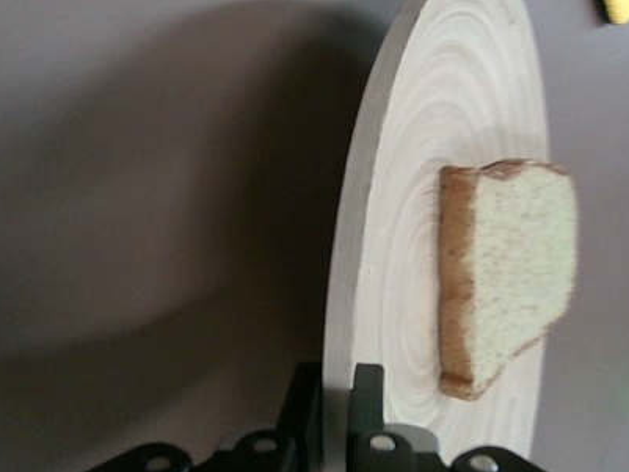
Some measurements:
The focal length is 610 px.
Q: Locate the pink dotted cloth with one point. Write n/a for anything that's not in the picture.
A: n/a
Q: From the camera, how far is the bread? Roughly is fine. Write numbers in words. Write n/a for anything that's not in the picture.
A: twenty-eight centimetres
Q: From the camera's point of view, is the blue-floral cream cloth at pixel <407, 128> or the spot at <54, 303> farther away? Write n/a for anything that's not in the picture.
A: n/a
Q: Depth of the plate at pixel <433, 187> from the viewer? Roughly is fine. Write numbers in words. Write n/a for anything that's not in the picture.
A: twenty-four centimetres
